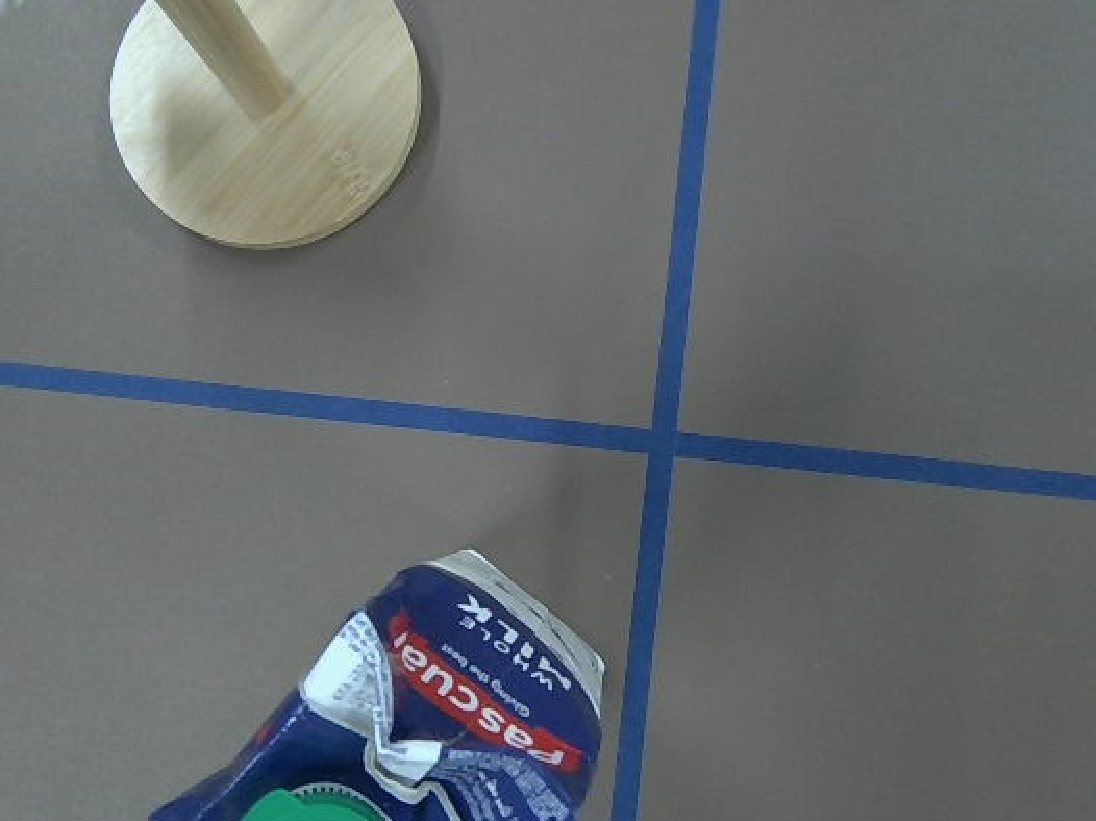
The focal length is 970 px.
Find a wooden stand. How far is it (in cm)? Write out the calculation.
Location: (265, 121)
Opposite edges: (111, 107), (419, 107)
Size in pixels = 419 - 111 = 308 px
Real size: about 12.6 cm
Depth = focal length * real size / size in pixels = 970 * 12.6 / 308 = 39.7 cm
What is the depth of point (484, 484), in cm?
38.9
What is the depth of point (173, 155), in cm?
39.0
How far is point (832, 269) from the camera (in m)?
0.387
